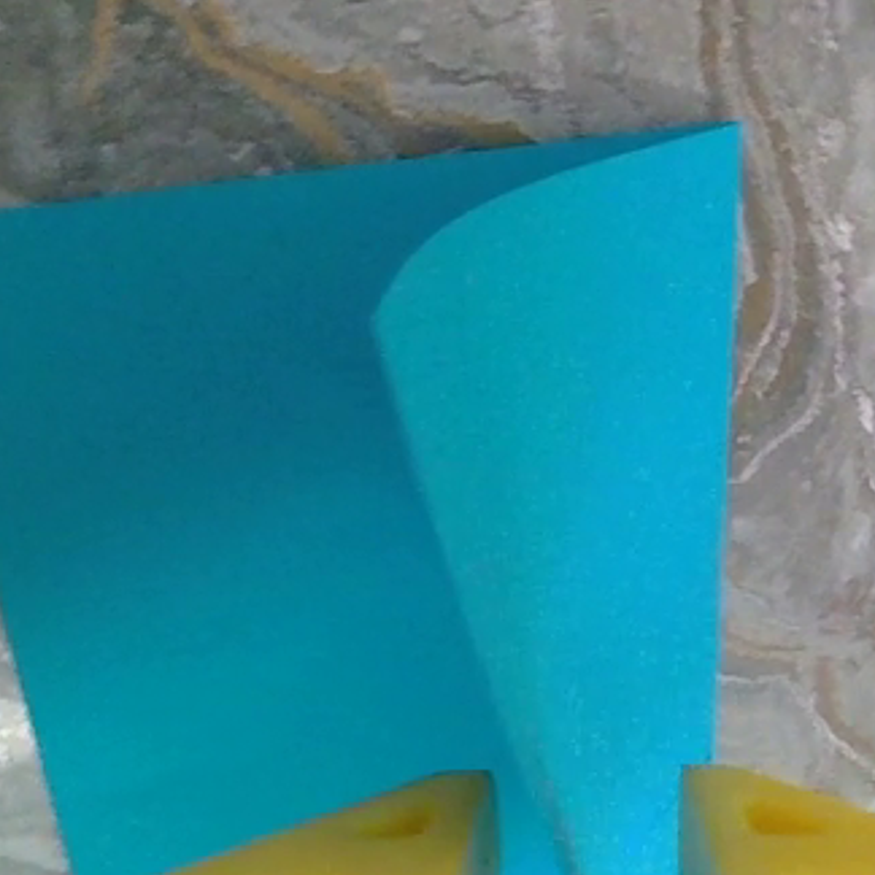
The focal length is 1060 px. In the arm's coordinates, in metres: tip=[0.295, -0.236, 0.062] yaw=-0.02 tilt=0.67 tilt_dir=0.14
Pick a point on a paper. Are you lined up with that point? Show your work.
Paper: pixel (347, 457)
Spot straight below the gripper: (363, 632)
Error right in the picture ≈ 0.000 m
Error up in the picture ≈ 0.022 m
Picture right, in the arm's axes = (cos(yaw), sin(yaw)) = (cos(-0.02), sin(-0.02)) = (1.000, -0.020)
Picture up, in the arm's axes = (-sin(yaw), cos(yaw)) = (0.020, 1.000)
Move = error right × picture right + error up × picture up = 0.000 × (1.000, -0.020) + 0.022 × (0.020, 1.000) = (0.000, 0.022) m
New position = tip + move = (0.295, -0.236) + (0.000, 0.022) = (0.295, -0.214) m
Distance to move = √(0.000² + 0.022²) = 0.022 m
Lined up (within 0.02 m)? 0.022 ≥ 0.02, so no
